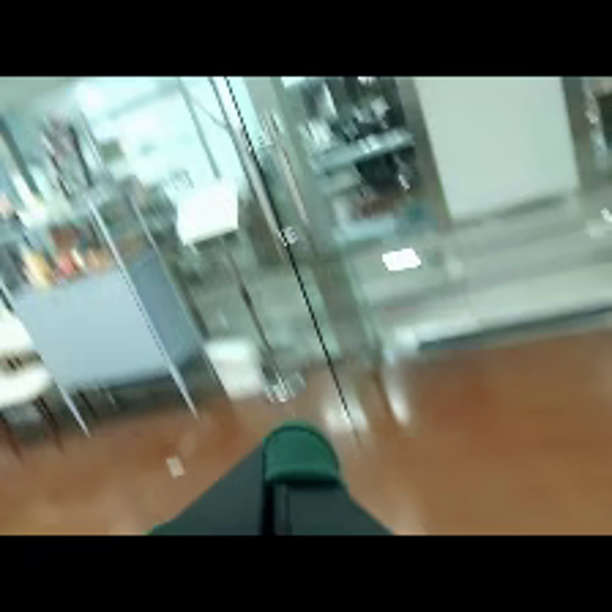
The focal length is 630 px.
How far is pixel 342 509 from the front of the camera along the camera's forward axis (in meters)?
0.145

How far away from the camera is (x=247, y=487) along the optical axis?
0.159 meters
